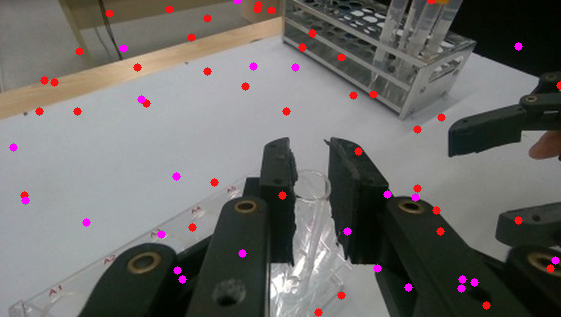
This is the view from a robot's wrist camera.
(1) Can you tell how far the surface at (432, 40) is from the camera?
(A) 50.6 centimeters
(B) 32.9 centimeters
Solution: B
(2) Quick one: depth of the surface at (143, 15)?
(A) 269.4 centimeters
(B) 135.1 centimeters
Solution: B
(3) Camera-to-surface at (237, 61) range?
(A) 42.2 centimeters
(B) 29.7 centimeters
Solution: A
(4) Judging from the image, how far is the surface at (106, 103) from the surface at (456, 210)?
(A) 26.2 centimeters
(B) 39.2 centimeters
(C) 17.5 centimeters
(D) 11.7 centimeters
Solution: B
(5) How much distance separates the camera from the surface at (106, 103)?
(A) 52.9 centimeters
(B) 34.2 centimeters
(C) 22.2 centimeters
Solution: B
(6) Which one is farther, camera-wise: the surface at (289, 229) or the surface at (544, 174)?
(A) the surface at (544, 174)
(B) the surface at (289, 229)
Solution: A
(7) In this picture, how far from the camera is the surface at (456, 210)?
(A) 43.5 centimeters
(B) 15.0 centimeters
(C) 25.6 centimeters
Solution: C
